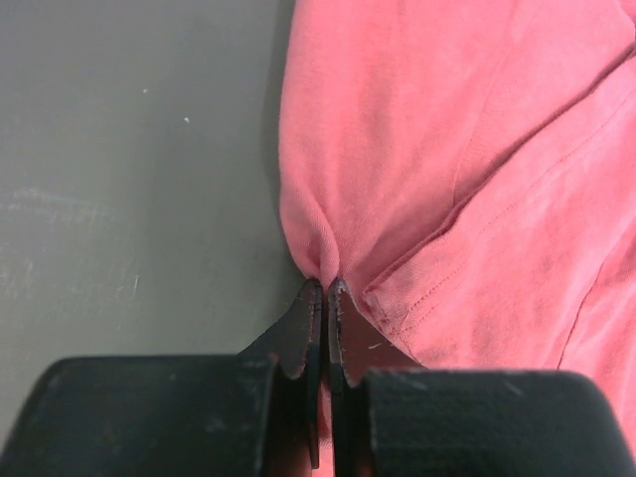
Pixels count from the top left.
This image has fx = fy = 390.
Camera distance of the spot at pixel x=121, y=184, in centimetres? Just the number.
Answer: 12.2
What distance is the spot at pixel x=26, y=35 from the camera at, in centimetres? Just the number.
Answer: 10.8
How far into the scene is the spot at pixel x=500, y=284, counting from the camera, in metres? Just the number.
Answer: 0.164
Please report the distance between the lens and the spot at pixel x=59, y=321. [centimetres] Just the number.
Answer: 12.2
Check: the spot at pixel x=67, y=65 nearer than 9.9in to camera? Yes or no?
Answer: yes
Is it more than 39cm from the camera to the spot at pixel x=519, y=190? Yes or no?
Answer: no
